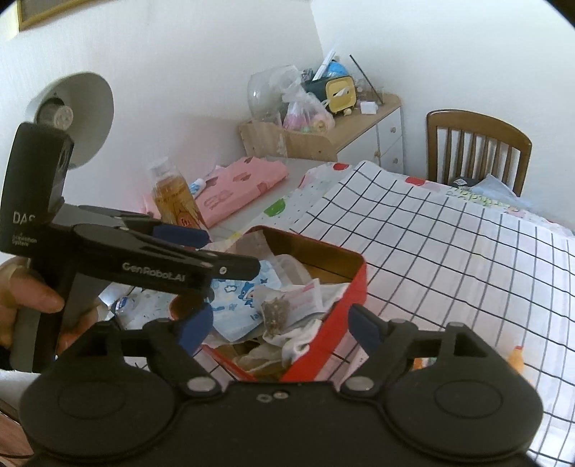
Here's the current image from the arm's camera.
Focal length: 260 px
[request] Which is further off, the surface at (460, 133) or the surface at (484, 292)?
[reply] the surface at (460, 133)
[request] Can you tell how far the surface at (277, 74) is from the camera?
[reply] around 28.1 inches
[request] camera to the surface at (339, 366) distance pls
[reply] around 10.5 inches
